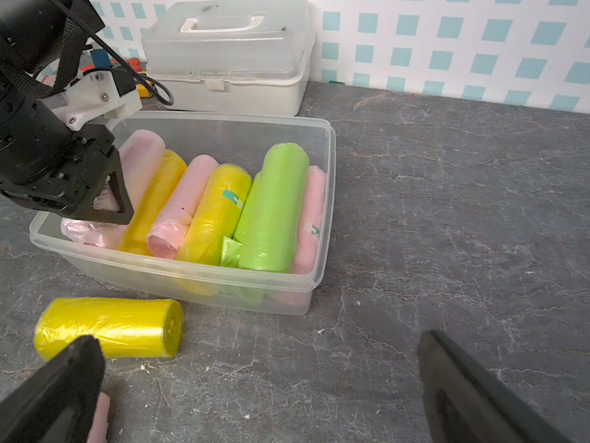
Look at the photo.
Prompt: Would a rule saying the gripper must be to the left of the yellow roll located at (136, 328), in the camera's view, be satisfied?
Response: No

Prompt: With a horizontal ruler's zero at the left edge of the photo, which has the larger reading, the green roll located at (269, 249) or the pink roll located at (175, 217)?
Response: The green roll

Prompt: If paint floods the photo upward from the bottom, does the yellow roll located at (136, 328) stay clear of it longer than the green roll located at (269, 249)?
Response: No

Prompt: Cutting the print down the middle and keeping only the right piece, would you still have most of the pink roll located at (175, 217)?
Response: No

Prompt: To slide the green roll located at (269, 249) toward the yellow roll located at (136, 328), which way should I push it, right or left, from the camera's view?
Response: Left

